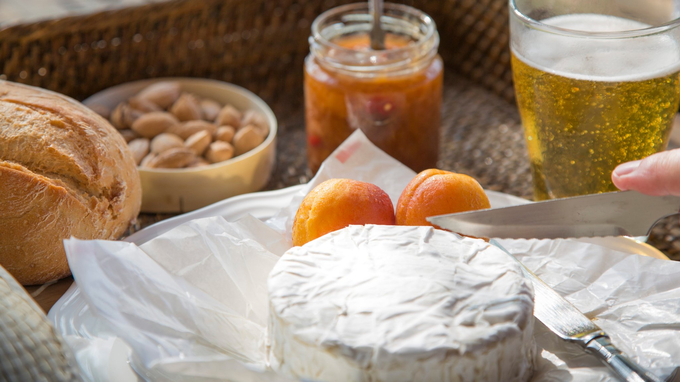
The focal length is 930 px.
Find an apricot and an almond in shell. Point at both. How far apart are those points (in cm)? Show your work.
Apricot: at (341, 208), depth: about 44.1 cm
Almond in shell: at (173, 158), depth: about 54.1 cm
Gap in the image plane: about 10.1 cm
Depth gap = 54.1 - 44.1 = 10.0 cm
Straight-line distance = sqrt(gap in the image plane^2 + depth gap^2) = sqrt(10.1^2 + 10.0^2) = 14.2 cm
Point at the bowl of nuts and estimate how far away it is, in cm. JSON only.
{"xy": [192, 138], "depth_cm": 56.9}
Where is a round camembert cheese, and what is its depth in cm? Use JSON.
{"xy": [400, 308], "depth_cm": 37.5}
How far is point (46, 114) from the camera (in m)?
0.47
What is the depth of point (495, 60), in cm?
68.3
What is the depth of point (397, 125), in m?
0.54
